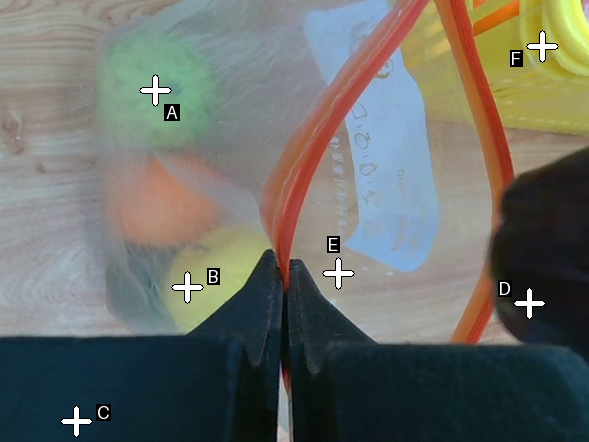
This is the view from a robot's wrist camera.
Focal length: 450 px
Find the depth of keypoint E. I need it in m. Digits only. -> 0.407
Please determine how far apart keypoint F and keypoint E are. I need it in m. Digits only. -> 0.256
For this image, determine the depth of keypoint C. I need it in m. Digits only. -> 0.031
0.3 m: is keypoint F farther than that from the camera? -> No
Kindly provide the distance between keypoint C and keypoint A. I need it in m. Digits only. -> 0.340
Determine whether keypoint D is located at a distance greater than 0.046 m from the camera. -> Yes
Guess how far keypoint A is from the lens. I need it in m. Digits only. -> 0.338
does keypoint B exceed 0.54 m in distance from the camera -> No
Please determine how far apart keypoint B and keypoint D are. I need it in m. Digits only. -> 0.281
